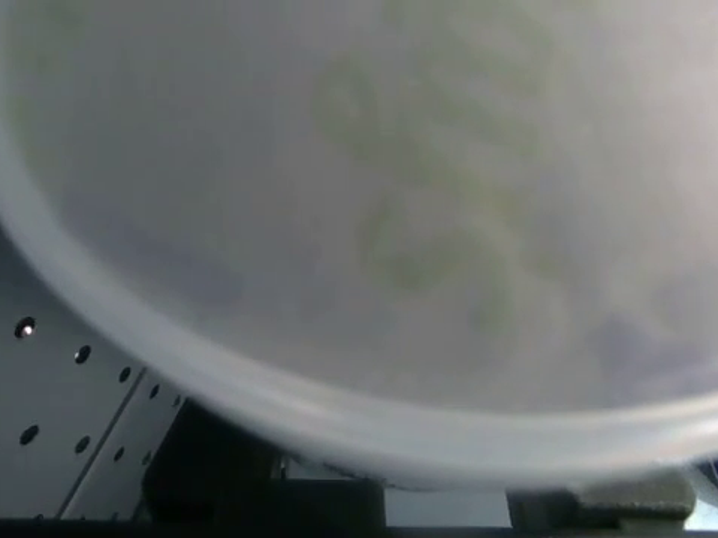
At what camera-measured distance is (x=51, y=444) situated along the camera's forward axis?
0.455ft

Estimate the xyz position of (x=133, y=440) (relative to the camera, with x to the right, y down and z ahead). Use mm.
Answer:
(-85, 65, 181)

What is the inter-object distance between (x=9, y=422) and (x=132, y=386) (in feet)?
0.160

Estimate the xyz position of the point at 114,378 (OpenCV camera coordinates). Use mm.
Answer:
(-81, 36, 158)

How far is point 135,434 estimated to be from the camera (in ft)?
0.592

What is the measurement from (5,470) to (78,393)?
0.026m

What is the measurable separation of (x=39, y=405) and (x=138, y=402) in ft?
0.159

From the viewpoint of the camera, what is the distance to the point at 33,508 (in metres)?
0.141

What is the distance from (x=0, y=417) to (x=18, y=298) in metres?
0.032

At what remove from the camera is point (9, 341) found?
0.113 metres

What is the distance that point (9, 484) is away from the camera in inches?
5.03

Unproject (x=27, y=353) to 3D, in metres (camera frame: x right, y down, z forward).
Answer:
(-0.083, 0.021, 0.119)

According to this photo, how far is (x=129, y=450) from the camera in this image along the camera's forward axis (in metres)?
0.180

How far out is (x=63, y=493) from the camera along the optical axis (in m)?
0.152

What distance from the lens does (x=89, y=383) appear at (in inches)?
5.76

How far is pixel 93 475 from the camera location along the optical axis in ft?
0.537
